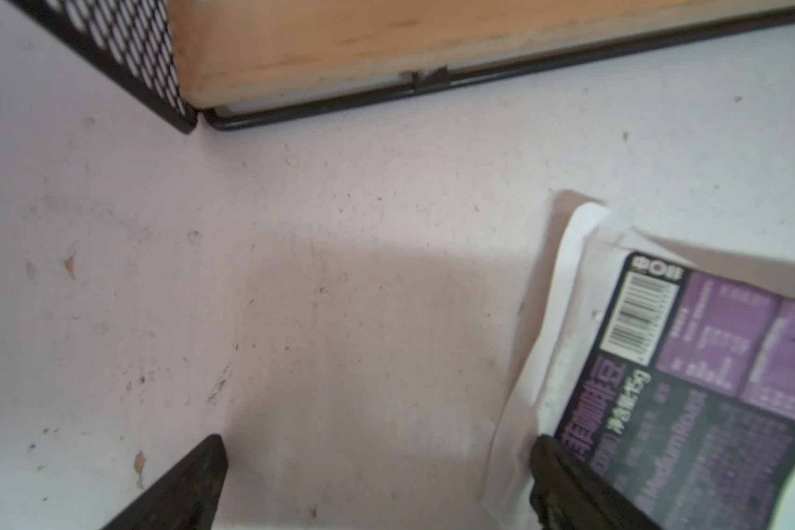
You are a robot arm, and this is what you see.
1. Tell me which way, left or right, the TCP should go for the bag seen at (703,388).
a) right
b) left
a) right
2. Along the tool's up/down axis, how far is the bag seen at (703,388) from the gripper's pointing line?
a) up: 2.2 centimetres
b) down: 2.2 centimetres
a) up: 2.2 centimetres
